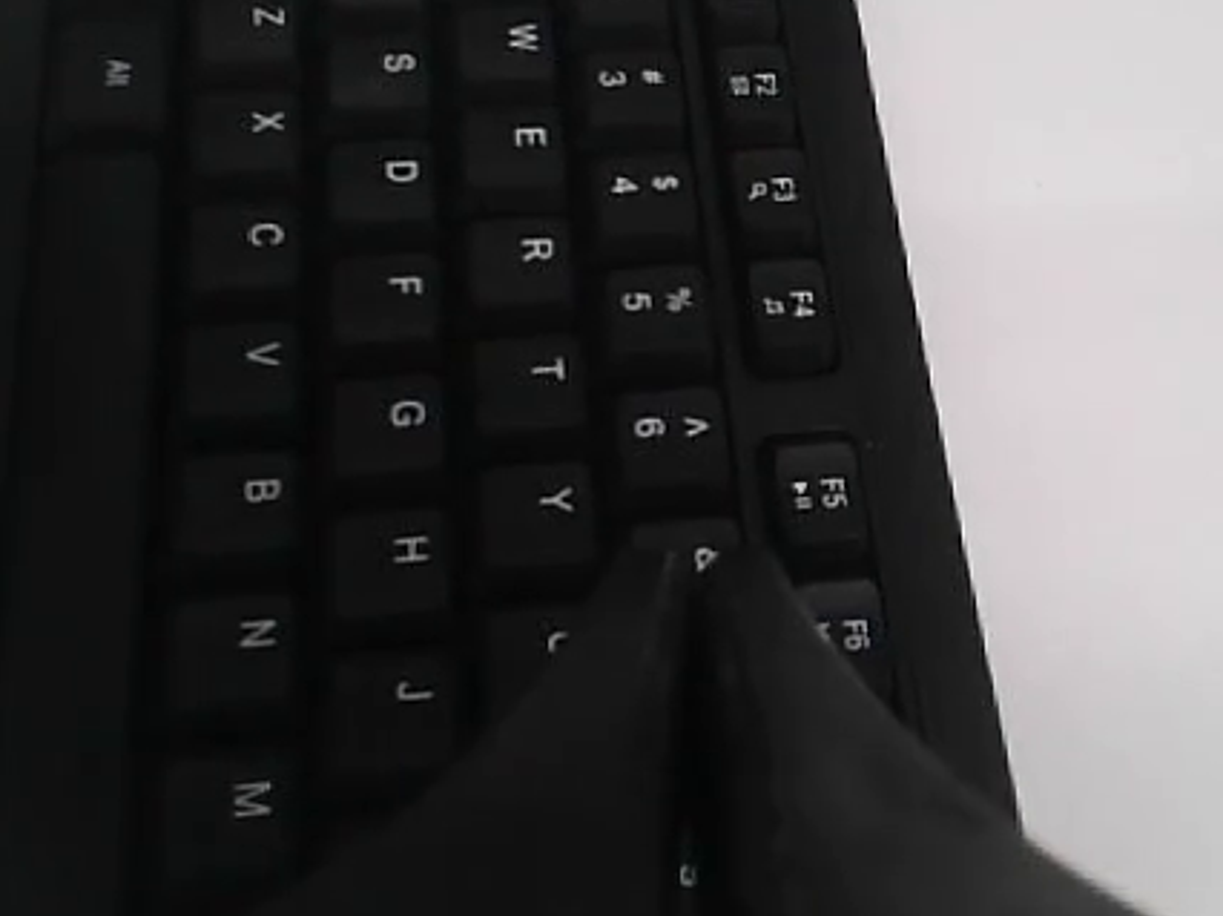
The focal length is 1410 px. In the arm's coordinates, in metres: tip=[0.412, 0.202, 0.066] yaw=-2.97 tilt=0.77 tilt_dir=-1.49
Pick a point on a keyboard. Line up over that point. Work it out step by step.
Keyboard: pixel (397, 242)
Spot straight below the gripper: (622, 804)
Error right in the picture ≈ -0.036 m
Error up in the picture ≈ 0.074 m
Picture right, in the arm's axes = (cos(yaw), sin(yaw)) = (cos(-2.97), sin(-2.97)) = (-0.985, -0.171)
Picture up, in the arm's axes = (-sin(yaw), cos(yaw)) = (0.171, -0.985)
Move = error right · picture right + error up · picture up = -0.036 · (-0.985, -0.171) + 0.074 · (0.171, -0.985) = (0.048, -0.067) m
New position = tip + move = (0.412, 0.202) + (0.048, -0.067) = (0.460, 0.135) m
Distance to move = √(0.048² + (-0.067)²) = 0.082 m
Lined up before the move (within 0.02 m)? 0.082 ≥ 0.02, so no
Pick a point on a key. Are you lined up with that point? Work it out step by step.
Key: pixel (793, 314)
Spot straight below the gripper: (622, 804)
Error right in the picture ≈ 0.021 m
Error up in the picture ≈ 0.064 m
Picture right, in the arm's axes = (cos(yaw), sin(yaw)) = (cos(-2.97), sin(-2.97)) = (-0.985, -0.171)
Picture up, in the arm's axes = (-sin(yaw), cos(yaw)) = (0.171, -0.985)
Move = error right · picture right + error up · picture up = 0.021 · (-0.985, -0.171) + 0.064 · (0.171, -0.985) = (-0.010, -0.067) m
New position = tip + move = (0.412, 0.202) + (-0.010, -0.067) = (0.402, 0.135) m
Distance to move = √((-0.010)² + (-0.067)²) = 0.068 m
Lined up (within 0.02 m)? 0.068 ≥ 0.02, so no
